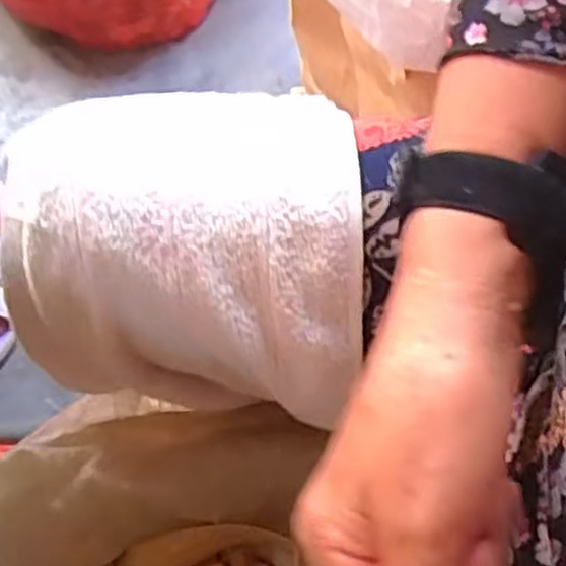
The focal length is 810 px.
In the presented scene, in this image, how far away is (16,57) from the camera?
1.058m

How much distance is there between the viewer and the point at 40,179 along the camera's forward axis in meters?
0.364

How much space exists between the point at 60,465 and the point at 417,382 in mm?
338

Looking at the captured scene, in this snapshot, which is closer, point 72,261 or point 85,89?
point 72,261

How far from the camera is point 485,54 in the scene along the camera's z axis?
0.271 metres

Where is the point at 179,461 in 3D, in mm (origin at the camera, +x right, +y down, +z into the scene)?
(-61, 107, 506)

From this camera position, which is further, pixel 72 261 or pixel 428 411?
pixel 72 261

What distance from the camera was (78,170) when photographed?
0.360 m

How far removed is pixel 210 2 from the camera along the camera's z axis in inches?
40.47

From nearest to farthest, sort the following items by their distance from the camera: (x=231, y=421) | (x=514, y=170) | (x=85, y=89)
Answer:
(x=514, y=170) < (x=231, y=421) < (x=85, y=89)

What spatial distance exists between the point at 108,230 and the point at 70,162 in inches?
1.40

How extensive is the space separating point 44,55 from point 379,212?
2.702ft

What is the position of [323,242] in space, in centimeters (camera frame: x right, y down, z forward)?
(1.8, -1.8, 35.5)

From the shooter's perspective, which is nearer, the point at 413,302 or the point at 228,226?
the point at 413,302

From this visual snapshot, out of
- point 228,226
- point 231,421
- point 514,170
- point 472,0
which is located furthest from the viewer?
point 231,421

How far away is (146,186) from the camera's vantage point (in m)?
0.355

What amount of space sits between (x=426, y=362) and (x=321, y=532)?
0.062 m

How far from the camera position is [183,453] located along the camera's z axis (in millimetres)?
511

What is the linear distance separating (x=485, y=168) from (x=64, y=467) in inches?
14.06

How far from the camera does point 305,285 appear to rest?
362mm

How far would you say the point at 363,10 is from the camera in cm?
49.9

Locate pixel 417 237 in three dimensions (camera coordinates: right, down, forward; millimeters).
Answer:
(44, -15, 262)

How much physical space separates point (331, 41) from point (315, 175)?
355mm
